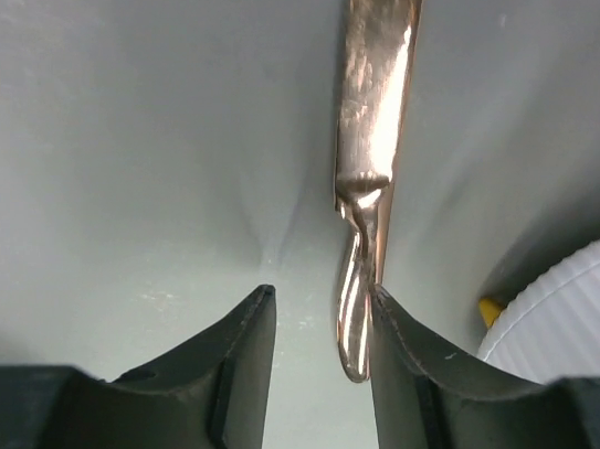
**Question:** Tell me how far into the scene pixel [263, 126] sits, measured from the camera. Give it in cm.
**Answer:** 12 cm.

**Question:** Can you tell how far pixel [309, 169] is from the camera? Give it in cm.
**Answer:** 13 cm.

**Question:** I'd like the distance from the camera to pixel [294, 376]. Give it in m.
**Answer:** 0.20 m.

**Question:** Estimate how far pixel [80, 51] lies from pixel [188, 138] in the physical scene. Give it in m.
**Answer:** 0.03 m.

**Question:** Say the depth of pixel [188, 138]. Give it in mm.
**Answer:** 122 mm.

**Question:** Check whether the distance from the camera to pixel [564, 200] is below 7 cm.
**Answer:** No.

